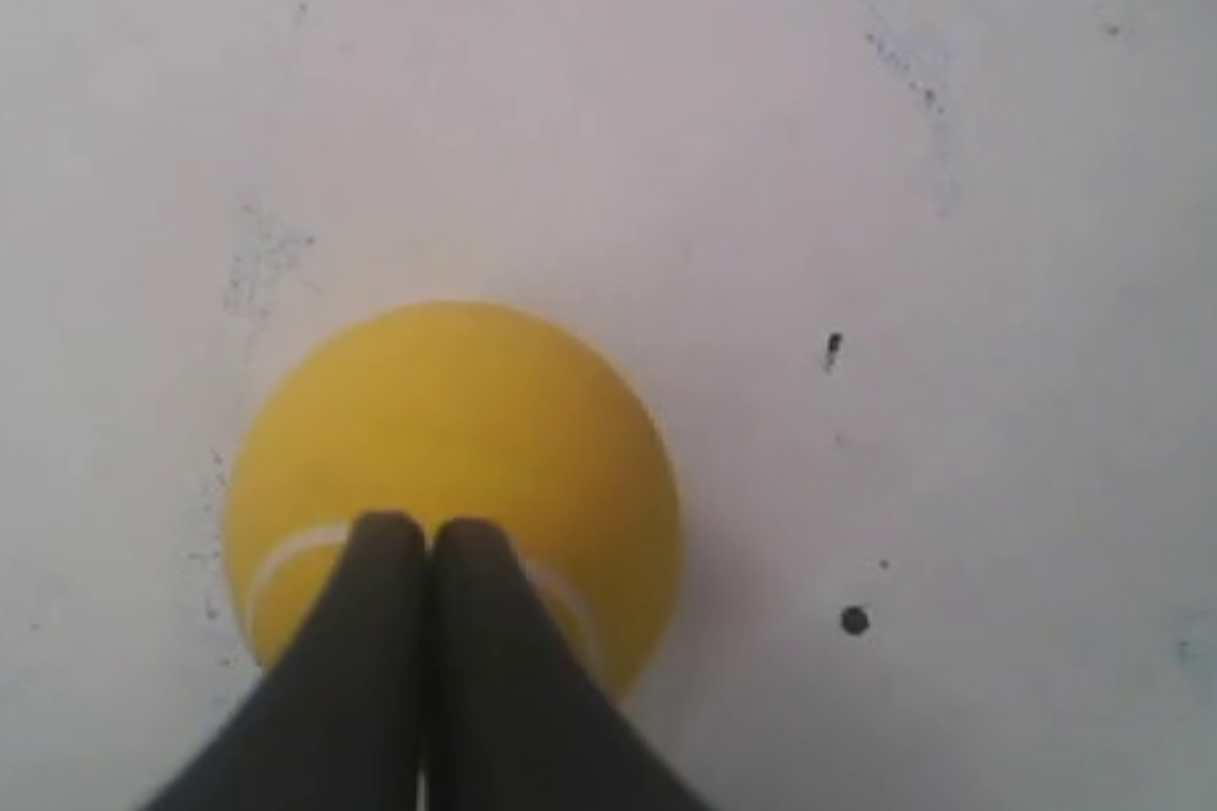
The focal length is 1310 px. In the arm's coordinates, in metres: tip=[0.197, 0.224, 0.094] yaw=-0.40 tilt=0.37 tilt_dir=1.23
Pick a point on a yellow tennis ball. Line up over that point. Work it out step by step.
Yellow tennis ball: at (441, 412)
Going straight down, the gripper lands at: (426, 484)
Offset right in the image ≈ 0.002 m
Offset up in the image ≈ 0.016 m
Image right, in the arm's axes = (cos(yaw), sin(yaw)) = (cos(-0.40), sin(-0.40)) = (0.921, -0.389)
Image up, in the arm's axes = (-sin(yaw), cos(yaw)) = (0.389, 0.921)
Move = offset right · image right + offset up · image up = 0.002 · (0.921, -0.389) + 0.016 · (0.389, 0.921) = (0.008, 0.014) m
Goal = tip + move = (0.197, 0.224) + (0.008, 0.014) = (0.205, 0.238) m
Distance to move = √(0.008² + 0.014²) = 0.016 m
Lined up already (within 0.02 m)? 0.016 < 0.02, so yes
